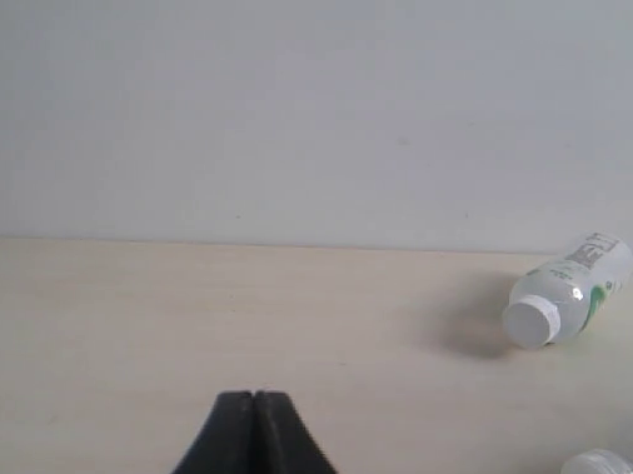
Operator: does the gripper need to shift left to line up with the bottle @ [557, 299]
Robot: no
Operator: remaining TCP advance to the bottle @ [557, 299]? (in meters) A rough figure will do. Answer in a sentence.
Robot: Counting only the direction the gripper points, the bottle @ [557, 299] is ahead of the jaw tips by 0.36 meters.
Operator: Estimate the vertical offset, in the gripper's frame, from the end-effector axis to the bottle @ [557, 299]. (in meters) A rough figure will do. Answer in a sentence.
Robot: The gripper's vertical error to the bottle @ [557, 299], expressed in its own frame, is 0.12 meters down.
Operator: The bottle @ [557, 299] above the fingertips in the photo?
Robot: Yes.
